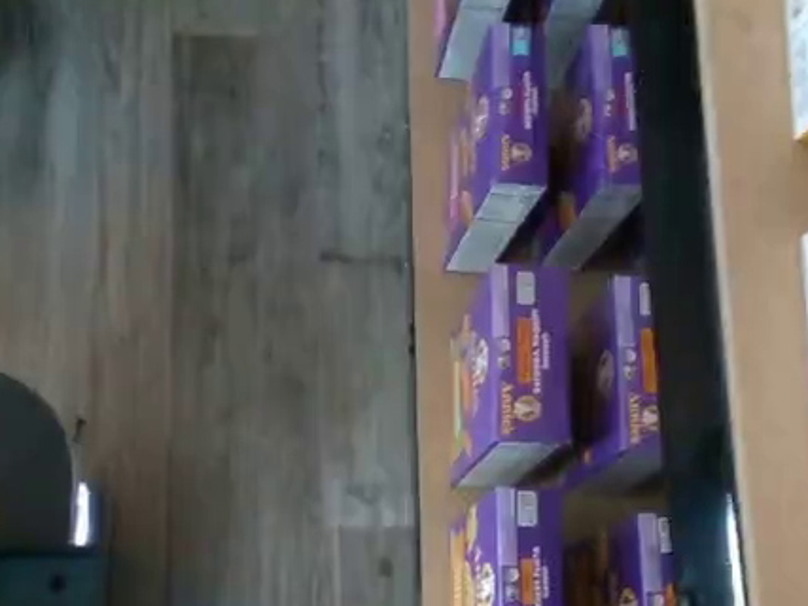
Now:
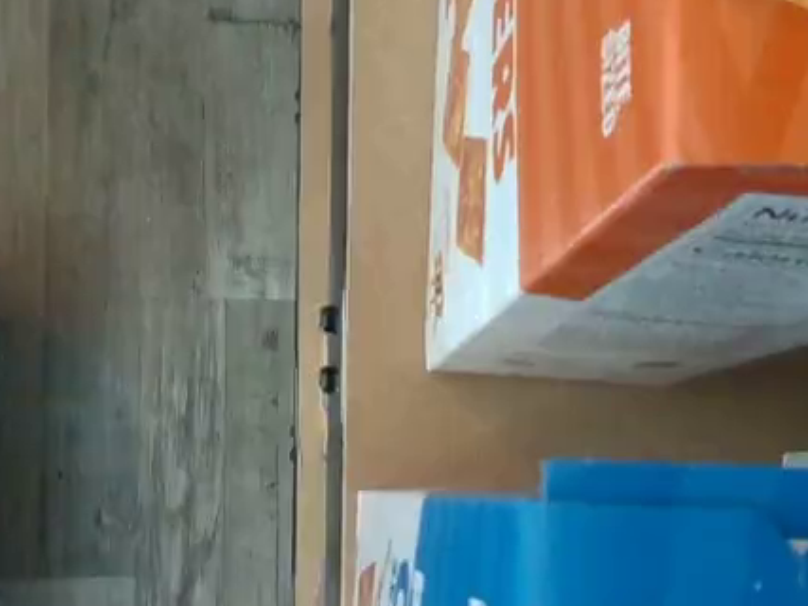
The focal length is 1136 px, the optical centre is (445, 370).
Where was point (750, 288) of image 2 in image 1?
out of view
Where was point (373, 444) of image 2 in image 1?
out of view
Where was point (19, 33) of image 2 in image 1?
[143, 279]
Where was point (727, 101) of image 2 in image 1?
out of view
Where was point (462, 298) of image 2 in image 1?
out of view
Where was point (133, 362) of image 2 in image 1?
[252, 596]
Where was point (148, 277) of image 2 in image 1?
[266, 509]
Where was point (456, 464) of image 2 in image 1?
out of view
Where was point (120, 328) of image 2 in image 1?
[239, 562]
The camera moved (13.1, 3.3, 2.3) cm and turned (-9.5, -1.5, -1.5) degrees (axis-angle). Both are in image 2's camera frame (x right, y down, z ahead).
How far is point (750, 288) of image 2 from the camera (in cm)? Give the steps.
Match in image 1: out of view, so can't triangulate
Depth: about 18.5 cm
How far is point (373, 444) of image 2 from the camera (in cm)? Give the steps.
Match in image 1: out of view, so can't triangulate
Depth: about 32.5 cm
